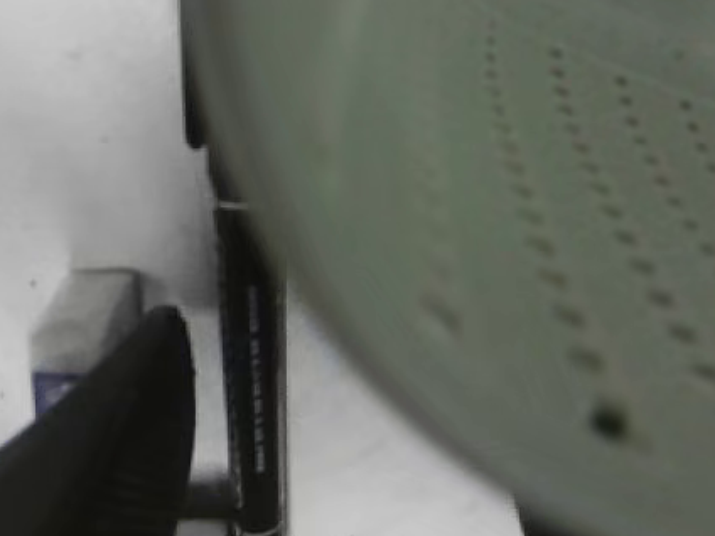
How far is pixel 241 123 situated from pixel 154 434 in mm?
49

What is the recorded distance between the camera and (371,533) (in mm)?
165

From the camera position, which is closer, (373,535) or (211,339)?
(211,339)

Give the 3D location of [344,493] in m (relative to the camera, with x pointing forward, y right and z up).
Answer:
(0.160, -0.002, -0.042)

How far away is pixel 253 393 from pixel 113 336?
2.7cm

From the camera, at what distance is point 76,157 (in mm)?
127

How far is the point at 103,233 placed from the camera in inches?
5.24

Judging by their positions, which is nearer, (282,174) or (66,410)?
(66,410)

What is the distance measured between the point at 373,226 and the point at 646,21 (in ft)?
0.173

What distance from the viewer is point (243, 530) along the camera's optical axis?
152 millimetres

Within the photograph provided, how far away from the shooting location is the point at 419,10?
4.72 inches

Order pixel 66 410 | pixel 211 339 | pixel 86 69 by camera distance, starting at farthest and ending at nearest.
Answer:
pixel 211 339
pixel 86 69
pixel 66 410

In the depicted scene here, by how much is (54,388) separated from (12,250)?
2.5cm

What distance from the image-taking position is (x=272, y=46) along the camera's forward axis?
0.392ft

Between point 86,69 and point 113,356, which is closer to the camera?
point 113,356

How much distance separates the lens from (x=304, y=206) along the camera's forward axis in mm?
130

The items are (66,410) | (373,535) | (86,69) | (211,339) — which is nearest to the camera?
(66,410)

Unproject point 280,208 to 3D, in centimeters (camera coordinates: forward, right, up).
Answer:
(13.0, -1.2, 0.9)

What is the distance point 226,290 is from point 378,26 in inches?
1.94

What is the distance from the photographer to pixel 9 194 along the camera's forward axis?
0.423 ft

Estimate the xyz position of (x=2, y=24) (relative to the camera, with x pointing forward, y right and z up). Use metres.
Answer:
(0.118, -0.051, 0.035)

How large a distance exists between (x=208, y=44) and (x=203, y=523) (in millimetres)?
82

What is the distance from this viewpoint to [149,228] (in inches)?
5.25
